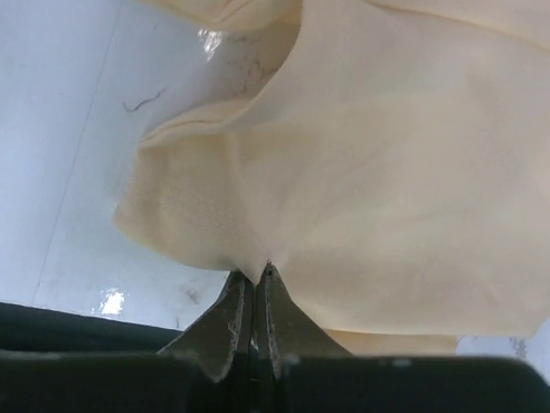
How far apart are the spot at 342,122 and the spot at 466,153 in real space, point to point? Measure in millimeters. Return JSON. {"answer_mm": 55}
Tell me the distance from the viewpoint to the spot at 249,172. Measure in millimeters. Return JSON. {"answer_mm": 141}
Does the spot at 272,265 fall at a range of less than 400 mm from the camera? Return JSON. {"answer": true}
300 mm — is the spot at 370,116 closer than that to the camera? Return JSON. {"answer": true}
